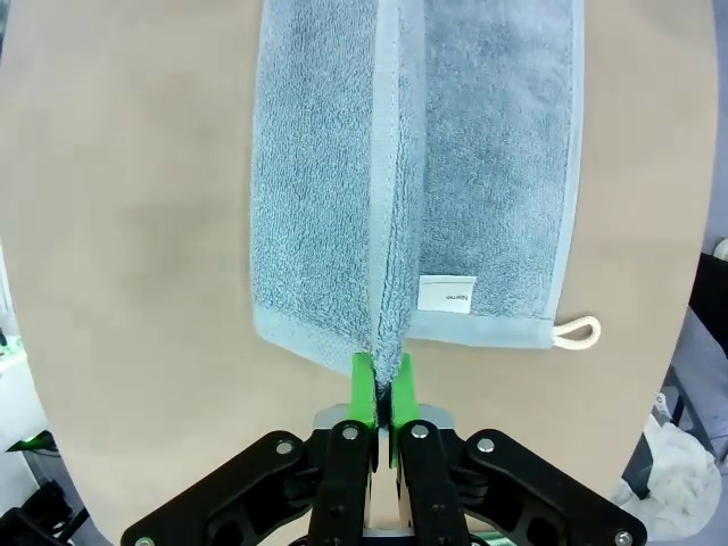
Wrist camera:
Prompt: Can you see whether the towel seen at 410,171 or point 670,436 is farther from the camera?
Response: point 670,436

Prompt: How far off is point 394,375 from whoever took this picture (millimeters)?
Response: 134 millimeters

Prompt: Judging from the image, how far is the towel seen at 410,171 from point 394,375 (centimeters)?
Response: 7.2 centimeters

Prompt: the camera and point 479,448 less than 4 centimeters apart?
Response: no

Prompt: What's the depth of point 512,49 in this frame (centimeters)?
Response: 19.1 centimeters

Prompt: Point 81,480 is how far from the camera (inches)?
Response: 15.6 inches

